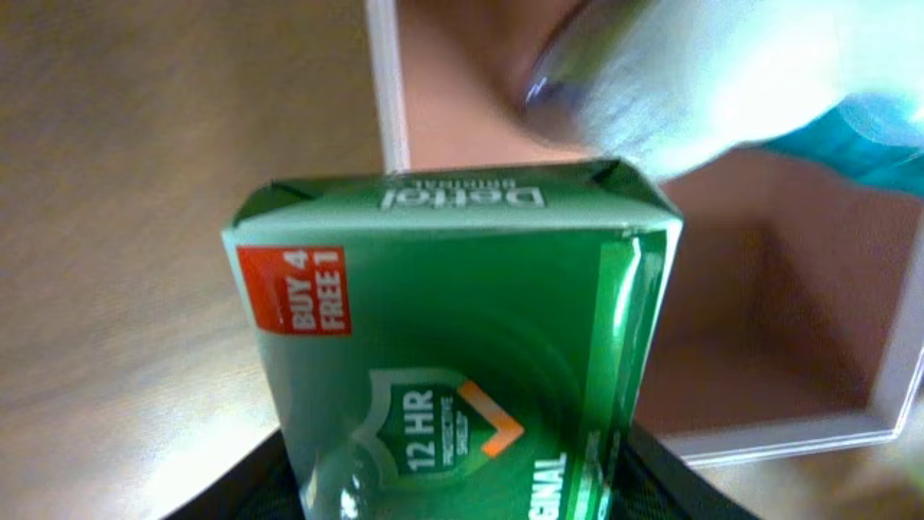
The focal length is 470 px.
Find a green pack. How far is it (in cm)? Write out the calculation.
Location: (454, 289)
Endpoints: (259, 340), (648, 340)
Size in pixels = 648 - 259 = 389 px
Real size ≈ 5.0 cm
Depth = focal length · real size / size in pixels = 470 · 5.0 / 389 = 6.0 cm
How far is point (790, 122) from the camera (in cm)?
11.7
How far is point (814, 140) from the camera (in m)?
0.139
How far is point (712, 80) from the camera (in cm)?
11.3
